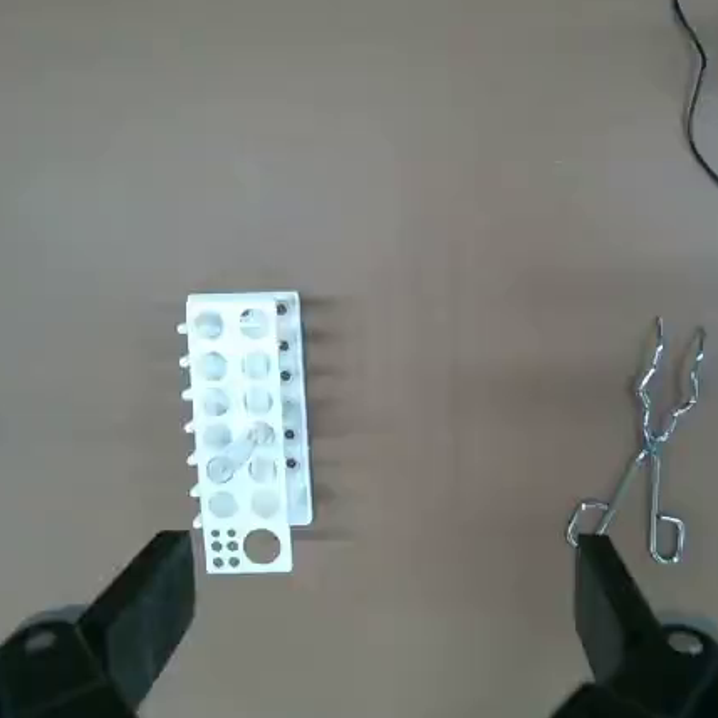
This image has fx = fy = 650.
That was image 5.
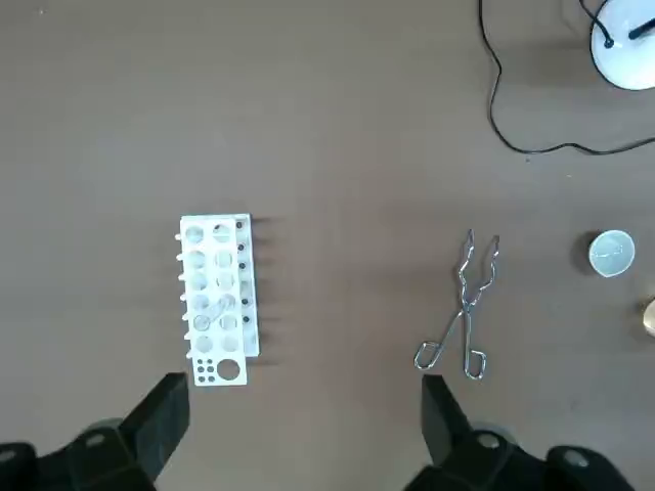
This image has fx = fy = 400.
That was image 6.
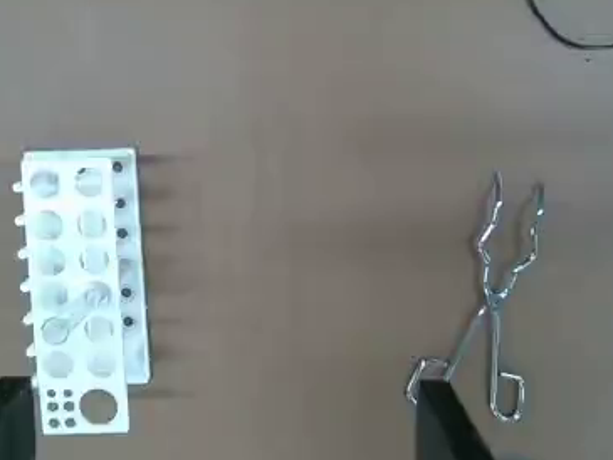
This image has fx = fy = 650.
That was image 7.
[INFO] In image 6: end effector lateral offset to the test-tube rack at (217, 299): Left: 14.0 cm.
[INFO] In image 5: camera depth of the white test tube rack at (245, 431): 51.0 cm.
